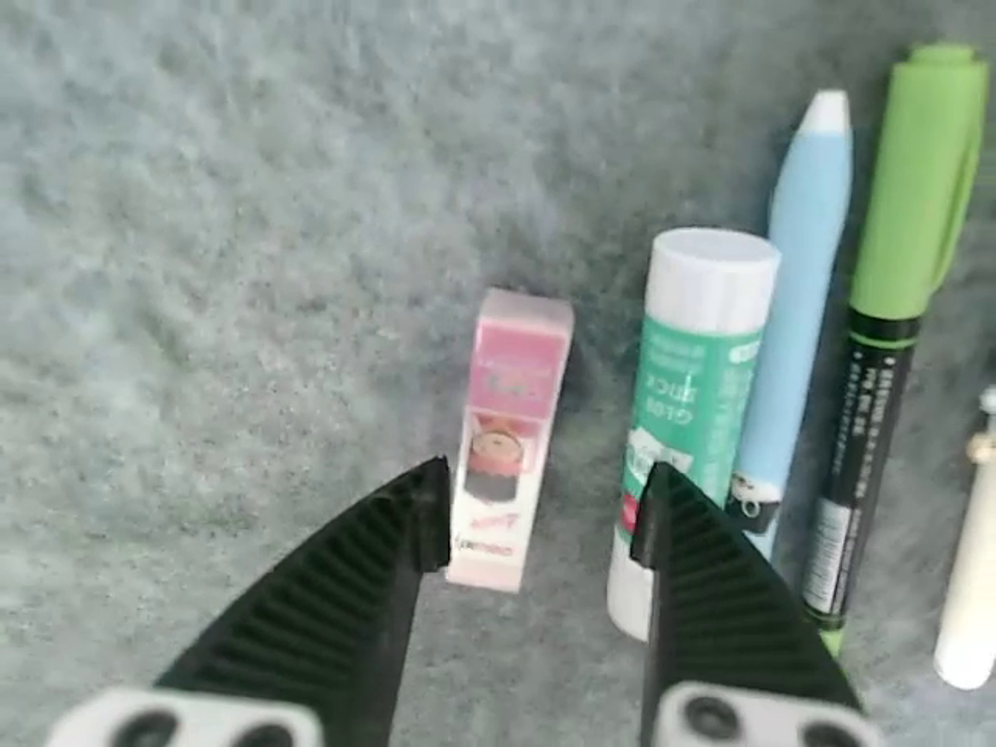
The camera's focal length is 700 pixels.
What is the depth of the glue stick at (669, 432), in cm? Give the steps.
True size ≈ 2.1 cm
Edge pixels: (629, 427), (740, 442)
Size in pixels = sqrt((740 - 629)^2 + (442 - 427)^2) = 112 px
Distance from the camera = focal length * true size / size in pixels = 700 * 2.1 / 112 = 13.1 cm
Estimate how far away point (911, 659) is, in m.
0.171
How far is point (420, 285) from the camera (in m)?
0.132
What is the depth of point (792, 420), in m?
0.133
